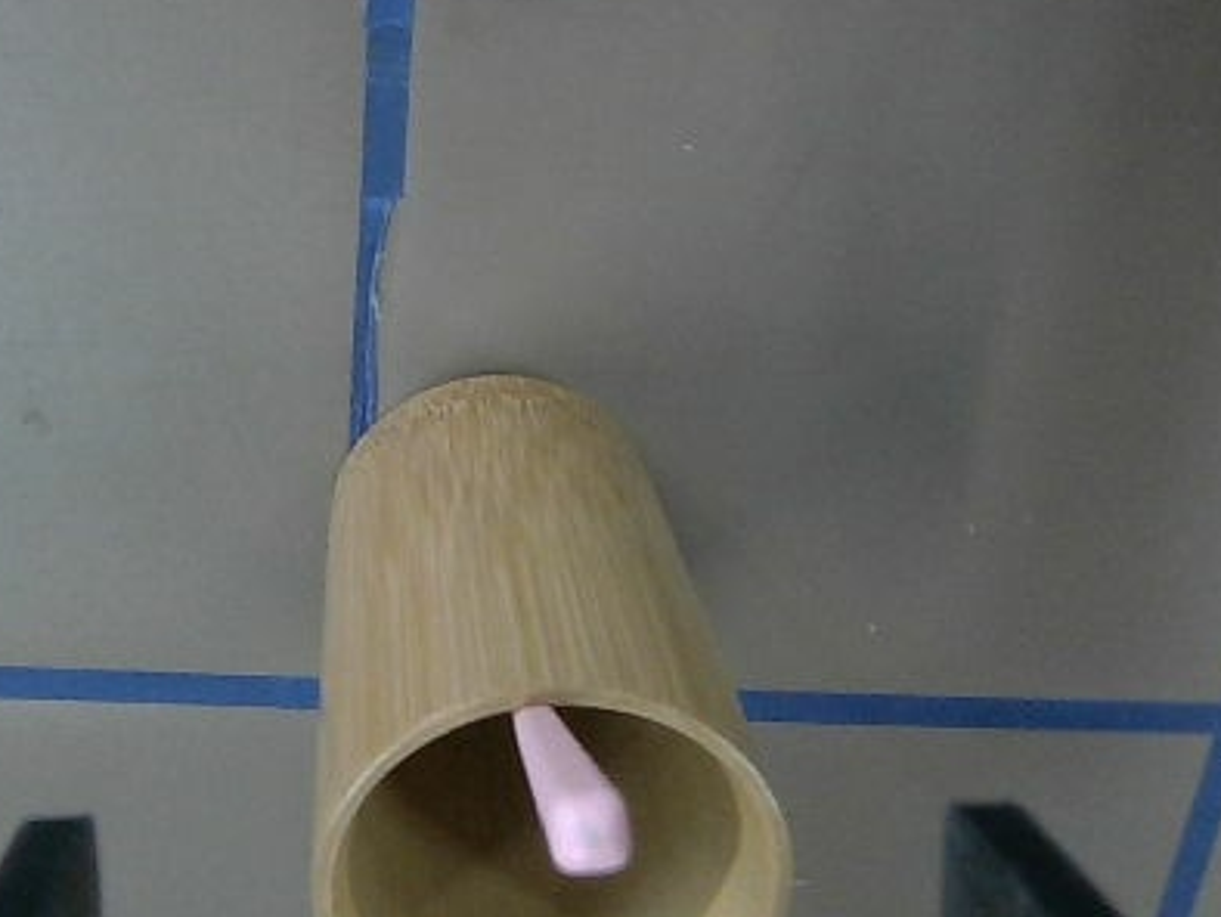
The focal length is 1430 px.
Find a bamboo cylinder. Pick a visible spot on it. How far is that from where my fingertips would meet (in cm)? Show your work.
Where the fingertips would meet: at (514, 854), depth: about 16.0 cm
Bamboo cylinder: at (506, 574), depth: about 26.4 cm
Ahead = object depth - fingertip depth = 26.4 - 16.0 = 10.4 cm
Right of the fingertips: about 0.6 cm
Down from the fingertips: about -1.2 cm
Total distance = sqrt(ahead^2 + right^2 + down^2) = sqrt(10.4^2 + 0.6^2 + (-1.2)^2) = 10.5 cm
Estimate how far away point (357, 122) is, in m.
0.325
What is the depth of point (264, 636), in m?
0.375
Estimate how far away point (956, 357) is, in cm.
34.8
